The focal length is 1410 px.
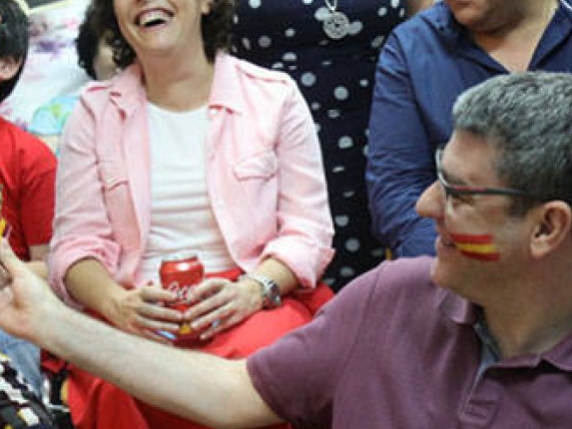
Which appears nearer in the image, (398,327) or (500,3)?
(398,327)

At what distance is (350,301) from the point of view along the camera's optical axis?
77.6 inches

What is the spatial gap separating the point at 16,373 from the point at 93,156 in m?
0.57

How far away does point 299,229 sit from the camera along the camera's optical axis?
281 cm

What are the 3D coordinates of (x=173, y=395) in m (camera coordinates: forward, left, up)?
(2.06, 0.16, -0.26)

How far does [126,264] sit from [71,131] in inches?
12.2

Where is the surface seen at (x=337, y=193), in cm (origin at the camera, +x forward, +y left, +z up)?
(316, -12, 5)

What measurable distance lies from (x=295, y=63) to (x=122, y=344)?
1.25m

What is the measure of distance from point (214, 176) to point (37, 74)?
34.9 inches

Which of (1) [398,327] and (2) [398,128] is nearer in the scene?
(1) [398,327]

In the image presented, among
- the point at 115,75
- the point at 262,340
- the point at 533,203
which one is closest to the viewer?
the point at 533,203

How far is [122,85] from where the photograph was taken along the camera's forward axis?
9.60ft

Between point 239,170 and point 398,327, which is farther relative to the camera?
point 239,170

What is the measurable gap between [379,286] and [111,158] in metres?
1.01

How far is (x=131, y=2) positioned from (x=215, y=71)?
22 cm

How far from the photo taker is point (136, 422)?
2.52m

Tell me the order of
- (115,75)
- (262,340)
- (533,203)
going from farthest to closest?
1. (115,75)
2. (262,340)
3. (533,203)

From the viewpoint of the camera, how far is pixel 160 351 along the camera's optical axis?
209 centimetres

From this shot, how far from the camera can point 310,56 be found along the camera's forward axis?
316 cm

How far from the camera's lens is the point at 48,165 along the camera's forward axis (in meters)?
3.15

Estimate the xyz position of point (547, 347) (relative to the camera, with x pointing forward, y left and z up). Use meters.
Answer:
(1.86, -0.35, -0.18)

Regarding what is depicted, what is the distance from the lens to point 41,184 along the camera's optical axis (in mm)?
3121

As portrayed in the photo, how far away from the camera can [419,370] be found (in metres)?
1.90
